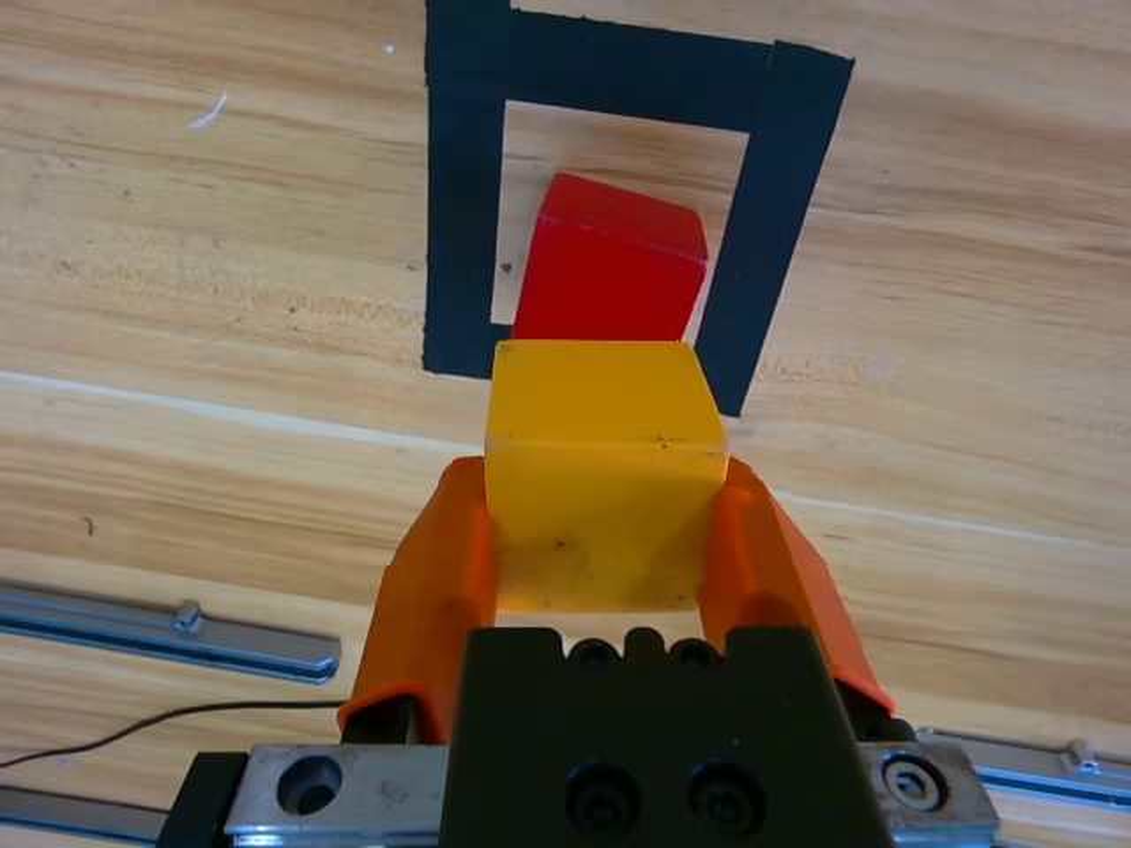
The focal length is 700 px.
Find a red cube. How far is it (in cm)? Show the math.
Pixel: (610, 265)
Edges: (529, 253), (700, 291)
Span in pixels = √((700 - 529)² + (291 - 253)²) = 175 px
Real span ≈ 3.9 cm
Distance = focal length · real span / span in pixels = 700 · 3.9 / 175 = 15.6 cm
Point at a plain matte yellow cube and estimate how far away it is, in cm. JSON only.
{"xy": [605, 467], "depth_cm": 11.7}
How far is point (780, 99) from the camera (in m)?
0.168
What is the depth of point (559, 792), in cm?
6.4
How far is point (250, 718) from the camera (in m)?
0.347
